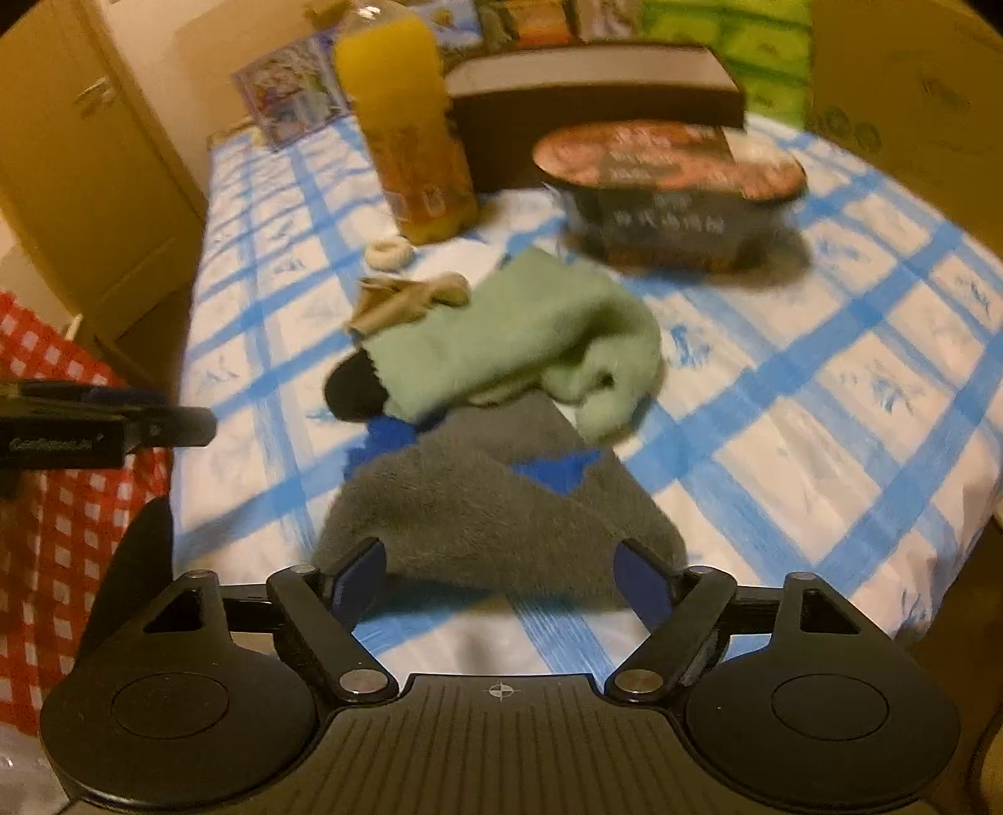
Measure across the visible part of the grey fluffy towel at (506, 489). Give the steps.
Real size ≈ 14.9 cm
Edge pixels: (355, 470), (658, 508)
Size in pixels = √((658 − 355)² + (508 − 470)²) = 305 px
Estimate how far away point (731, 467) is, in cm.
24.3
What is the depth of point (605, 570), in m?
0.188
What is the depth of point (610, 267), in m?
0.348
